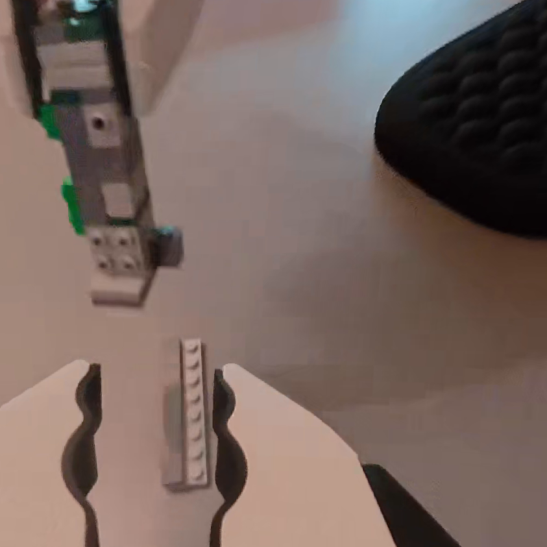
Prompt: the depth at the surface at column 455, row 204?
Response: 0.26 metres

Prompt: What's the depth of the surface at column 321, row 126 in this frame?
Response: 0.31 metres

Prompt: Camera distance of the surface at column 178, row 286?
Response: 0.24 metres

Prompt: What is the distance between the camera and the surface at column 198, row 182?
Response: 0.29 metres

